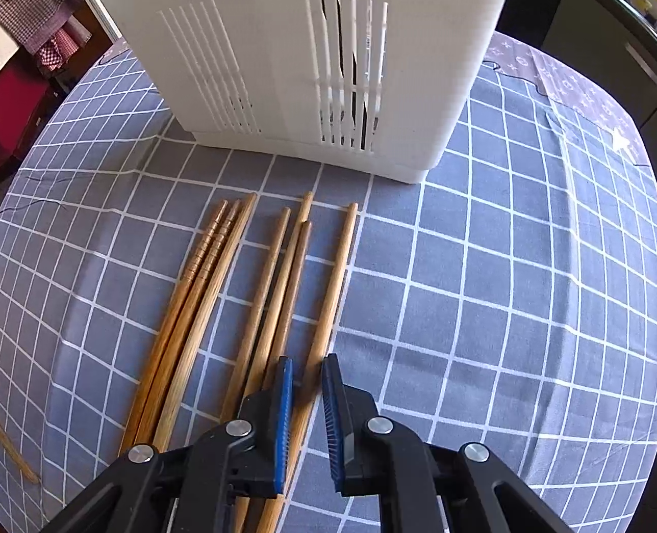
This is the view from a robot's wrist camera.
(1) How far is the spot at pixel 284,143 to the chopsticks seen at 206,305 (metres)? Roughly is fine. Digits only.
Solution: 0.09
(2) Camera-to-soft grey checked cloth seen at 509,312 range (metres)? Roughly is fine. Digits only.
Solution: 0.13
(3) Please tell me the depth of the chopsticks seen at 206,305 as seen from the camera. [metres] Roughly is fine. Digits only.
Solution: 0.13
